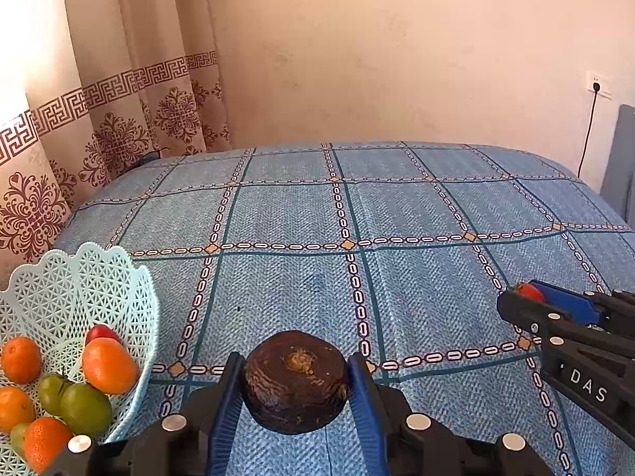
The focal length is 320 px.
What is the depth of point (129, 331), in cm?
21.1
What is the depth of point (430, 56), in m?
0.806
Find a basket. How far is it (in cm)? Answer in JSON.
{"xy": [53, 300], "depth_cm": 22.6}
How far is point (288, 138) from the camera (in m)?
1.054
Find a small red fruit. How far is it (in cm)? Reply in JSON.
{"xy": [106, 329], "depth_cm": 20.1}
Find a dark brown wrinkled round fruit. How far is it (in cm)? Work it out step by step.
Location: (295, 374)
Edges: (244, 382), (346, 382)
Size in the image = 346 - 244 = 102 px
Physical size ~ 3.4 cm
Distance from the camera = focal length * physical size / size in the image = 320 * 3.4 / 102 = 10.7 cm
